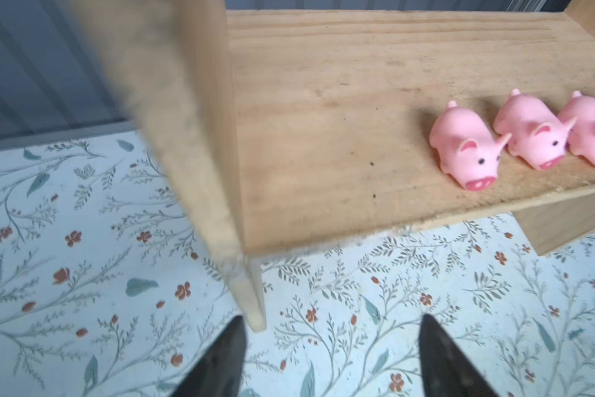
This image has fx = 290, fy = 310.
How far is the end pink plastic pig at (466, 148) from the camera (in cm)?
15.9
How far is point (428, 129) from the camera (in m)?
0.192
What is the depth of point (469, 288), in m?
0.358
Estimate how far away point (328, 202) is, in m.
0.151
